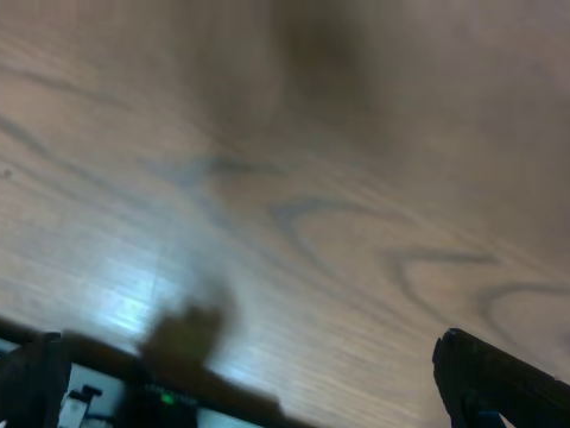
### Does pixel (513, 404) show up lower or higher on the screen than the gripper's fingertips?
lower

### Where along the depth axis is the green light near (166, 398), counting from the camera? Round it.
roughly 12 in

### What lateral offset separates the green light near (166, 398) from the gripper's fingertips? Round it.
left: 3 in

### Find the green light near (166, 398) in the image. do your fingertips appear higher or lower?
higher

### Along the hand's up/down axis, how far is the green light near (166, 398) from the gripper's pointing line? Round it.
down: 7 in

